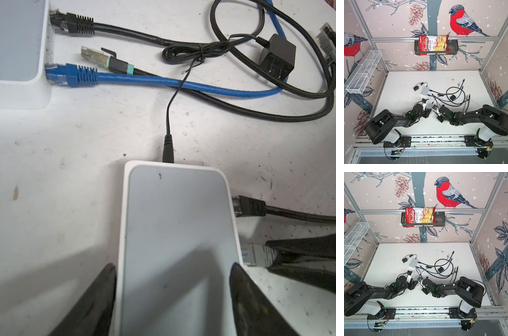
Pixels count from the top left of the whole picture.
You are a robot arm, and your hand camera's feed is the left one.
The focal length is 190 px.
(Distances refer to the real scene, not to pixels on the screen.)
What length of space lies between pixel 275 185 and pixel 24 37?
0.223 m

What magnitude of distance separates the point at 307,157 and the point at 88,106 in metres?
0.217

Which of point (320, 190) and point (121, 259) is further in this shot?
point (320, 190)

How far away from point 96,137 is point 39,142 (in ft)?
0.116

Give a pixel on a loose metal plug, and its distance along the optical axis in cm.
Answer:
(97, 56), 15.5 cm

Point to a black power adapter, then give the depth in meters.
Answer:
(277, 56), 0.218 meters

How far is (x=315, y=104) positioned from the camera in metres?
0.241

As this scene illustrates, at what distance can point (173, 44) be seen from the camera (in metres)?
0.190

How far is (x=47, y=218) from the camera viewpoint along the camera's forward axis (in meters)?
0.112

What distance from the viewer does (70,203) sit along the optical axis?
0.118 metres

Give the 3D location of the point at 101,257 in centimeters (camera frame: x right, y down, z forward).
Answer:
(-3.8, 4.8, 11.1)

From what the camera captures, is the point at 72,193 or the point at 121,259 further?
the point at 72,193

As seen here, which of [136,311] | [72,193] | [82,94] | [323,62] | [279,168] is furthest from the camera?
[323,62]

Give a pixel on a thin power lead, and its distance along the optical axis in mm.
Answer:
(168, 151), 138 mm

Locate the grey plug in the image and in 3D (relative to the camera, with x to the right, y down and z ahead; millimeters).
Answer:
(253, 254), at (55, 52, 121)

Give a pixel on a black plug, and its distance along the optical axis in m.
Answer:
(76, 23), 0.163 m

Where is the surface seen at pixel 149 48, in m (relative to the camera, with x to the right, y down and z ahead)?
(-0.020, -0.117, 0.196)

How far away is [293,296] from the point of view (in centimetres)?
13.1

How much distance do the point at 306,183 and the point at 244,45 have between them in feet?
0.616

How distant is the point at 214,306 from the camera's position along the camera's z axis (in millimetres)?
94

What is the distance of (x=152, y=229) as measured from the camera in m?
0.102

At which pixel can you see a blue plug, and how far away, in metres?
(76, 76), 0.139 metres

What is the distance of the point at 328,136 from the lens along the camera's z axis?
8.65 inches
